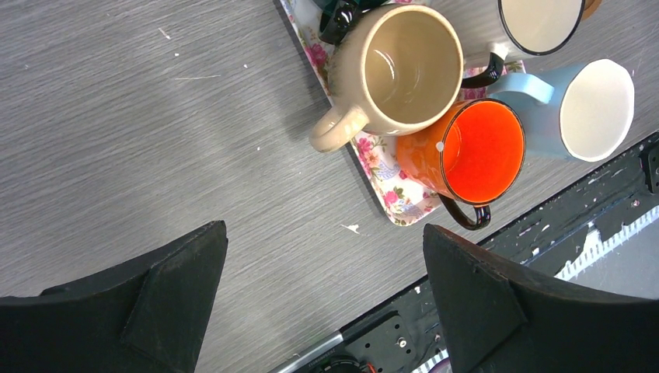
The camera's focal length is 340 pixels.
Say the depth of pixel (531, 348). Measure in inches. 2.8 inches
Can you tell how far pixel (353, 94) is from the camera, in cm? 24.7 centimetres
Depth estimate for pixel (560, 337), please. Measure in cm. 6.1 centimetres
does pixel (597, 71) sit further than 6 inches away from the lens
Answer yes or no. yes
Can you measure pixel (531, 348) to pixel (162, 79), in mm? 303 millimetres
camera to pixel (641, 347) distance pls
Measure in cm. 4.9 centimetres
